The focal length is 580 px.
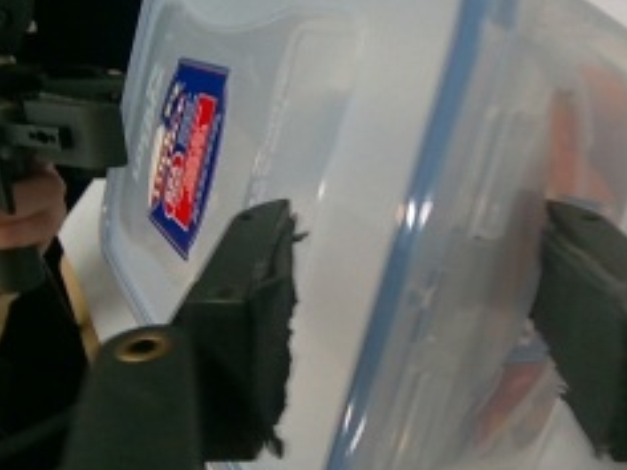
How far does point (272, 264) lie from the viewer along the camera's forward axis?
82 millimetres

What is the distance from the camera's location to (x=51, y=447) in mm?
64

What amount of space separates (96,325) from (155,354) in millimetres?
333

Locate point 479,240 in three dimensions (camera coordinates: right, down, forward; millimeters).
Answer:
(24, 1, 83)

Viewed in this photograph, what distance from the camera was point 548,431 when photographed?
124mm

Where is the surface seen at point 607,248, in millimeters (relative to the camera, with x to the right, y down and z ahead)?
(42, 2, 79)

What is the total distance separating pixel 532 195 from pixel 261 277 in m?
0.043

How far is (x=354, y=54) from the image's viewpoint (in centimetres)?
9.9

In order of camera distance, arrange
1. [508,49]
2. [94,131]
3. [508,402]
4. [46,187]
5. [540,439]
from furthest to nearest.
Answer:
[46,187]
[94,131]
[540,439]
[508,402]
[508,49]

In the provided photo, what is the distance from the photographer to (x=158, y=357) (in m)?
0.068

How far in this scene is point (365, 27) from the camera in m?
0.096

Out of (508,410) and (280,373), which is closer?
(280,373)

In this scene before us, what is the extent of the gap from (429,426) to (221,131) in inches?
4.48

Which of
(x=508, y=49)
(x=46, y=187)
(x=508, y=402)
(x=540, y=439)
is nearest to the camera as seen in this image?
(x=508, y=49)

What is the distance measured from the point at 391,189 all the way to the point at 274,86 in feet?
0.208

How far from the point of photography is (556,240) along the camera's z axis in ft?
0.278

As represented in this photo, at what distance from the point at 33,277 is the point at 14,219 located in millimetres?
43

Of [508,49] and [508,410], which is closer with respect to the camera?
[508,49]

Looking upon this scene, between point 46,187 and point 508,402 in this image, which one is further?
point 46,187

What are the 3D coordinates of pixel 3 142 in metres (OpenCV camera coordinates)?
(-0.117, -0.036, 0.229)

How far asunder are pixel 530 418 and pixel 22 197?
9.72 inches

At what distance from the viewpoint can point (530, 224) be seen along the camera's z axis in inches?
3.45

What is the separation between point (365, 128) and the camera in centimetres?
9.6
